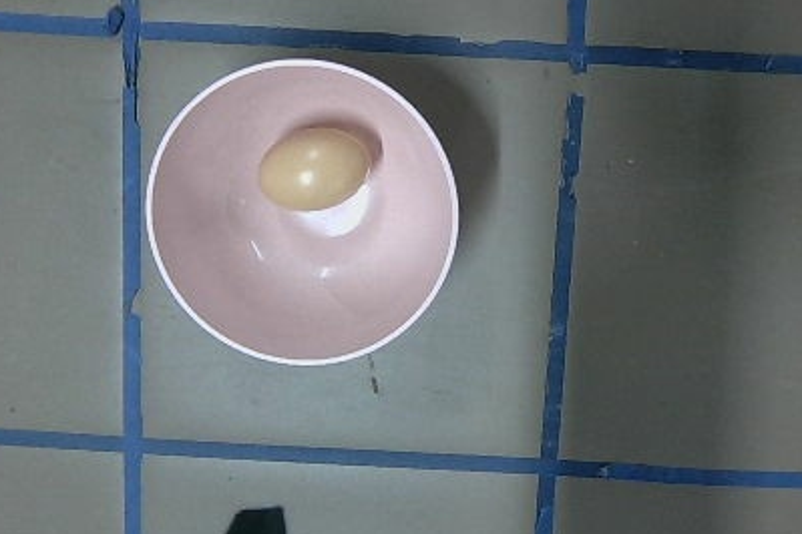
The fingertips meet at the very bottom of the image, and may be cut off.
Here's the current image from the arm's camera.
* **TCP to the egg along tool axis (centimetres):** 31.4
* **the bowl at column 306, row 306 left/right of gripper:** left
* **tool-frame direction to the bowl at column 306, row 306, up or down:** down
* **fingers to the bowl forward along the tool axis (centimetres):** 32.6
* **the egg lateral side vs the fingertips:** left
